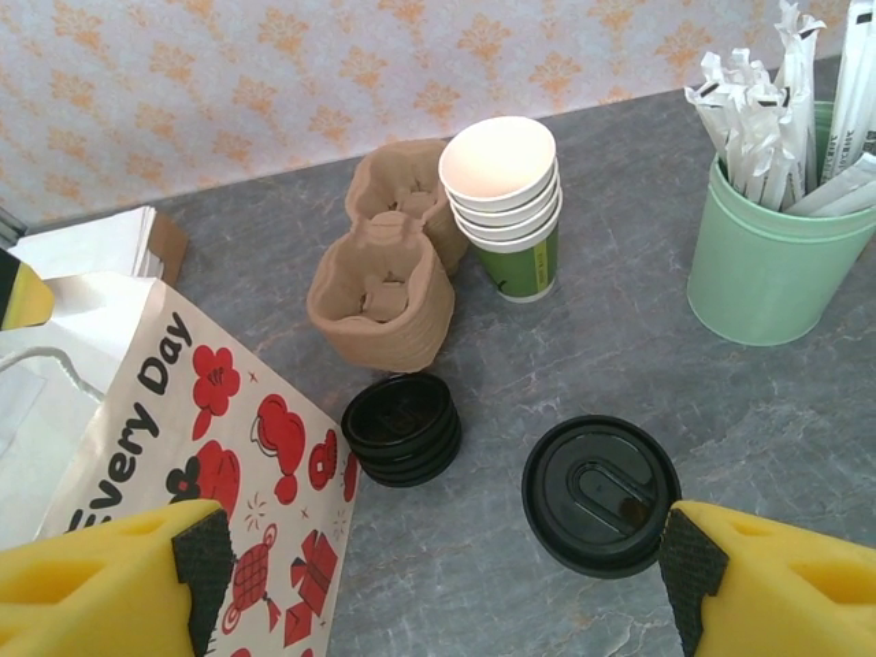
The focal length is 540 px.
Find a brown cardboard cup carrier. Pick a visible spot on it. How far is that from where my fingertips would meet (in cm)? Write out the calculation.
Where the fingertips would meet: at (445, 525), depth ~ 9.3 cm
Brown cardboard cup carrier: at (381, 290), depth ~ 48.1 cm
Ahead = object depth - fingertip depth = 48.1 - 9.3 = 38.8 cm
Right of the fingertips ~ -5.6 cm
Down from the fingertips ~ -6.5 cm
Straight-line distance = sqrt(ahead**2 + right**2 + down**2) = sqrt(38.8**2 + (-5.6)**2 + (-6.5)**2) = 39.7 cm
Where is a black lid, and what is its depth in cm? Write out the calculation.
Position in the image: (600, 482)
Edge pixels: (569, 566), (625, 422)
Apparent size = sqrt((625 - 569)**2 + (566 - 422)**2) = 155 px
Real size ~ 8.8 cm
Distance from the camera = focal length * real size / apparent size = 540 * 8.8 / 155 = 30.7 cm
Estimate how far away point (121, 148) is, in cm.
72.3
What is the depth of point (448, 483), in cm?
44.7
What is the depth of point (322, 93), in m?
0.65
